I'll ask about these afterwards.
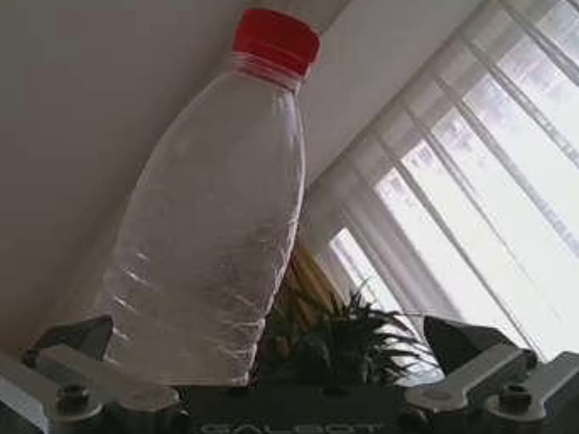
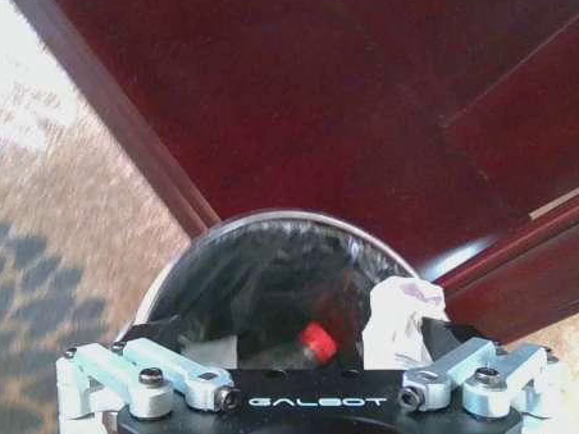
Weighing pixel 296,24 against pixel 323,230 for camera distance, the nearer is pixel 323,230.
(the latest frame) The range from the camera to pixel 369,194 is 0.6 m.
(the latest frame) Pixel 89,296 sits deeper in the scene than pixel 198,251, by 0.2 m.
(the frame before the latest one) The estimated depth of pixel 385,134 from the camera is 3.0 m.
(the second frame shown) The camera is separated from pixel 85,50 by 0.5 m.
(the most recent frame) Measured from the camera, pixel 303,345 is 0.4 m away.
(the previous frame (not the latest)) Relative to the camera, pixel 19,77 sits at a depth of 1.9 m.
